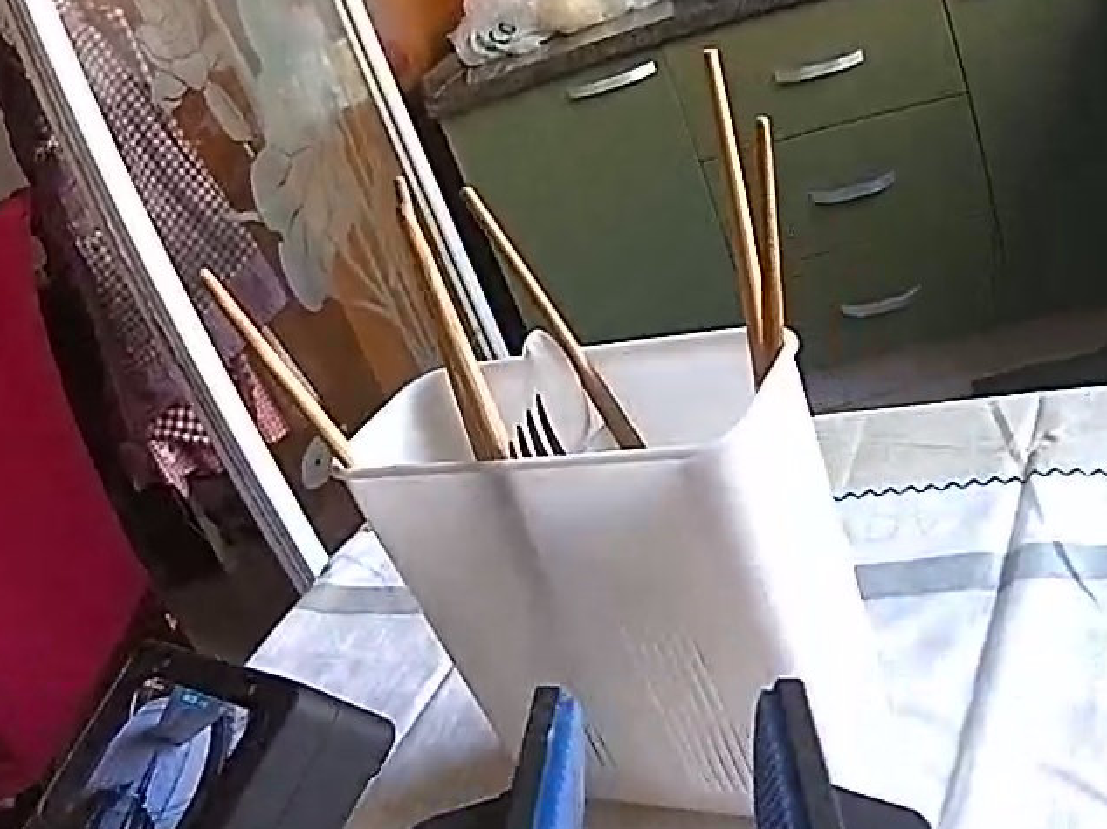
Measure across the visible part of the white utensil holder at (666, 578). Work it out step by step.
True size: about 16.2 cm
Opposite edges: (556, 351), (672, 806)
Size in pixels = sqrt((672 - 556)^2 + (806 - 351)^2) = 470 px
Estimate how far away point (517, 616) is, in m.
0.335
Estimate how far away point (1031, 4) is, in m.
1.566
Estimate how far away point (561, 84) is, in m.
1.721
